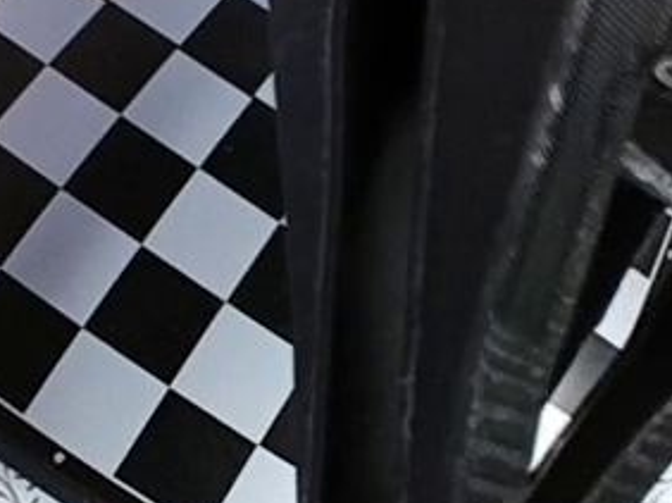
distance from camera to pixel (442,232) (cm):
7.0
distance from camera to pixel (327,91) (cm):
8.7
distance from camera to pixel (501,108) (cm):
6.4
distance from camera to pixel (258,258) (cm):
25.4
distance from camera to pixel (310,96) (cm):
9.0
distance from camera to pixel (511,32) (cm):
6.4
